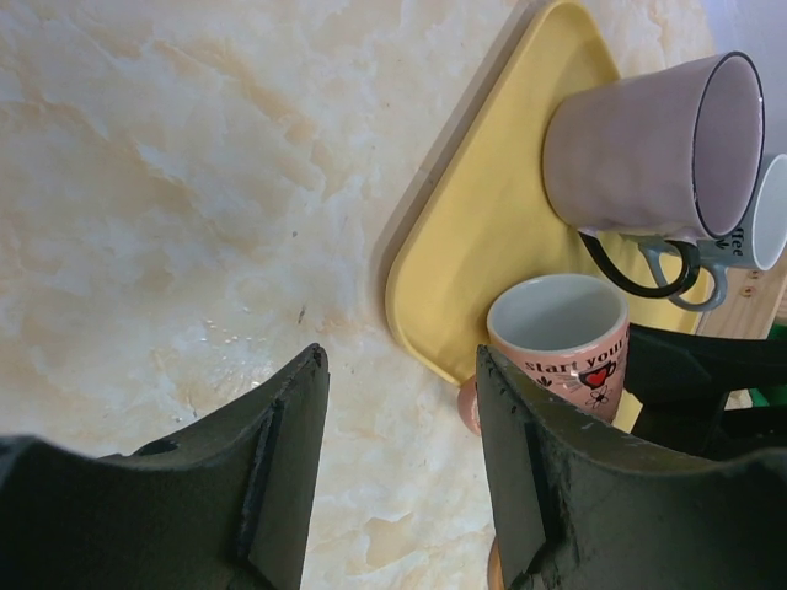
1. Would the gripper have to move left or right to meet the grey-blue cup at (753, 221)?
For the grey-blue cup at (753, 221), it's right.
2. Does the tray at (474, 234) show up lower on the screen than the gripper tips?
Nope.
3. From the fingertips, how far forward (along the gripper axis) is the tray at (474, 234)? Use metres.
Close to 0.11 metres.
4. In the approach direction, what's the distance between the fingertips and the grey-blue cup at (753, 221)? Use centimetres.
Looks like 12 centimetres.
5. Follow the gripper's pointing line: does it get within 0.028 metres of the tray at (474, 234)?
Nope.
